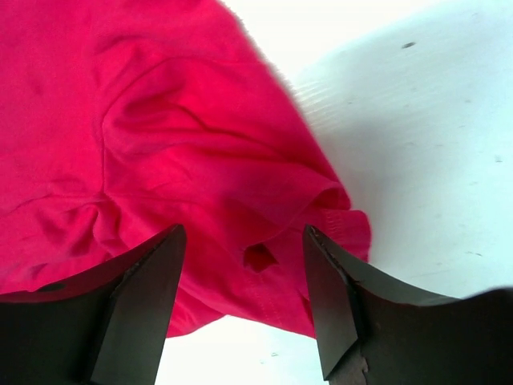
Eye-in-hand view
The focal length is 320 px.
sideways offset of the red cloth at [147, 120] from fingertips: Left by 4.7 centimeters.
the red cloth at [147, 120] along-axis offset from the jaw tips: 4.2 centimeters.
